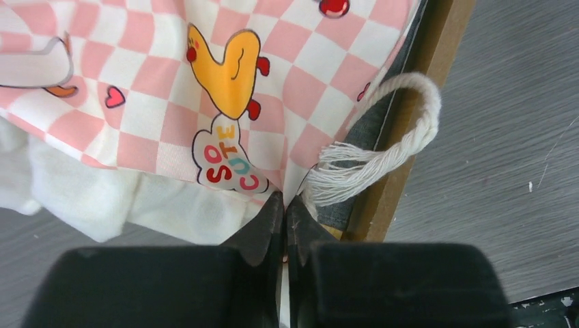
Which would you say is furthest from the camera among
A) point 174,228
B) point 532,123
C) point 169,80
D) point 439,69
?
point 532,123

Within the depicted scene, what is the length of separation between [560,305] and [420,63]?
26.0 centimetres

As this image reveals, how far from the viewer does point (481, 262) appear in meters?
0.034

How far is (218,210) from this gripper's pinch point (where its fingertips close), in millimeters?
53

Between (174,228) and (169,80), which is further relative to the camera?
(174,228)

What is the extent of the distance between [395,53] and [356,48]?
0.058 feet

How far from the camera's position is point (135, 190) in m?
0.153

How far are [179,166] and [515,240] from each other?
0.912 ft

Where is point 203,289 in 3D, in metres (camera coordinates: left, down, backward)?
(0.009, 0.013, -0.031)

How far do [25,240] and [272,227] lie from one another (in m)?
0.372

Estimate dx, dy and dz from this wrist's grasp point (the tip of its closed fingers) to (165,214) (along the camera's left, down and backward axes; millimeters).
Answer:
(71, 11, -25)

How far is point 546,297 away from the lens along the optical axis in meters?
0.253

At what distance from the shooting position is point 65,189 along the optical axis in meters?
0.146

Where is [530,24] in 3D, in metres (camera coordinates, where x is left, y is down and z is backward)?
(-0.184, -0.108, -0.223)

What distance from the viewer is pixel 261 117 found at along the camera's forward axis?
0.128 m

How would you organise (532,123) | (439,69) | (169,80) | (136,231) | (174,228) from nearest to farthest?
(169,80), (439,69), (174,228), (532,123), (136,231)

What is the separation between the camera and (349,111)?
0.123 meters

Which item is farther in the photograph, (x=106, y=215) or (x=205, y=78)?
(x=106, y=215)

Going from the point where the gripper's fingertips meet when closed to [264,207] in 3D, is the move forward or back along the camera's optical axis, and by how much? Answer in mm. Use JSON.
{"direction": "back", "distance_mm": 27}

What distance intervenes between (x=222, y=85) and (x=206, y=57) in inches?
0.52

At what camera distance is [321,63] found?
118mm

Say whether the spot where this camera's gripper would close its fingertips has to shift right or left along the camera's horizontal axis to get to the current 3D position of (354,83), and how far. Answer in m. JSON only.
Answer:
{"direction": "right", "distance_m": 0.029}

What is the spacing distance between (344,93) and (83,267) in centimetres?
10.6

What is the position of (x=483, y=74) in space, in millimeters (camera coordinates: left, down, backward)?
(-156, -73, -233)

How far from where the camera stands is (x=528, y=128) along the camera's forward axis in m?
0.234

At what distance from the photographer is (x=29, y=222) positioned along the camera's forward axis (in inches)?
12.62
